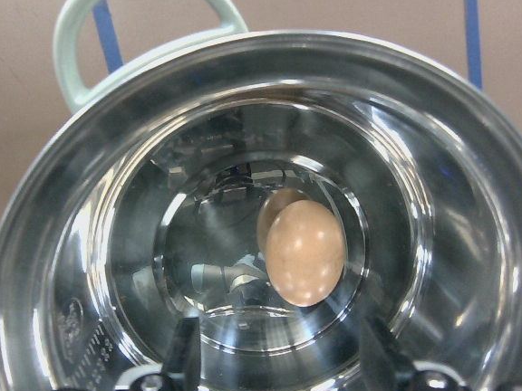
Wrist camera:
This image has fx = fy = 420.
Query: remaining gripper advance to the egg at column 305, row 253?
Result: About 67 millimetres.
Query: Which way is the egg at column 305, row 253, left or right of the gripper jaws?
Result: Right.
